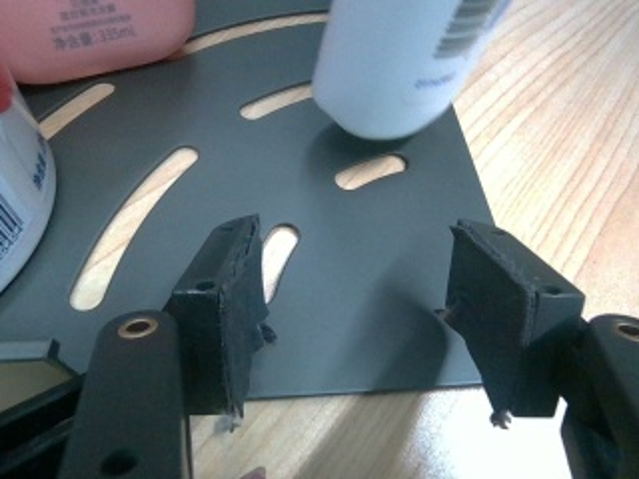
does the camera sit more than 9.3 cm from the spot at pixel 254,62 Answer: Yes.
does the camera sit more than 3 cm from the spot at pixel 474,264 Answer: Yes.
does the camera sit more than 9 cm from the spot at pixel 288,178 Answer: Yes.
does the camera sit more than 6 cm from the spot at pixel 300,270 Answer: Yes.
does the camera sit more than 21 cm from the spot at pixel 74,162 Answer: No.
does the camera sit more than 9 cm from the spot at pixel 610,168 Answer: Yes.
